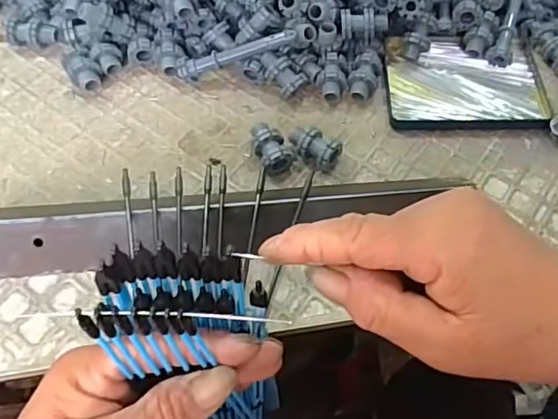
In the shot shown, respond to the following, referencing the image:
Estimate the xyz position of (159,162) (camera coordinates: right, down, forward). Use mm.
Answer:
(-84, -36, 406)

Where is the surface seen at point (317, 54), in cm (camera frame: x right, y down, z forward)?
(3.2, -12.6, 42.7)

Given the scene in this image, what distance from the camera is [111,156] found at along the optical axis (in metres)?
0.411

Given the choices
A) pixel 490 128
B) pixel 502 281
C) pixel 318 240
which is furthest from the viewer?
pixel 490 128

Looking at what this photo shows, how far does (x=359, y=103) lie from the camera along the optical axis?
16.61 inches

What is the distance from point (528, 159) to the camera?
0.391m

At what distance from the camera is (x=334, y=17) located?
1.365 feet

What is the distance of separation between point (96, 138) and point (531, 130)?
333 mm

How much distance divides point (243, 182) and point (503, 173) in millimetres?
192

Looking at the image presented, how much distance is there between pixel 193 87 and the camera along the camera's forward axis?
440 mm

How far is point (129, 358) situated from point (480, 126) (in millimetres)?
301

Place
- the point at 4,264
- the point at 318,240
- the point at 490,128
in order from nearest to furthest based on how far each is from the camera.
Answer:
the point at 318,240, the point at 4,264, the point at 490,128

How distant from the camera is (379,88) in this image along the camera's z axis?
0.426 meters

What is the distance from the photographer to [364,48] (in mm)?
428

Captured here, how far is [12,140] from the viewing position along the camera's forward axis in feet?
1.385

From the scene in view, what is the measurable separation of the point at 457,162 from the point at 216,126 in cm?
18.5

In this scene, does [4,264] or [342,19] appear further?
[342,19]

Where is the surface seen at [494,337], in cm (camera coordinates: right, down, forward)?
(7.7, 4.5, 19.1)

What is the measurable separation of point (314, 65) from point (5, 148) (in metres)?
0.234

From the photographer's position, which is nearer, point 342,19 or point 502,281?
point 502,281

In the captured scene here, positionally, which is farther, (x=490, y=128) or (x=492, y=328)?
(x=490, y=128)

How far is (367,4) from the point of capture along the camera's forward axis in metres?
0.420

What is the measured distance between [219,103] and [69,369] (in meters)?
0.240
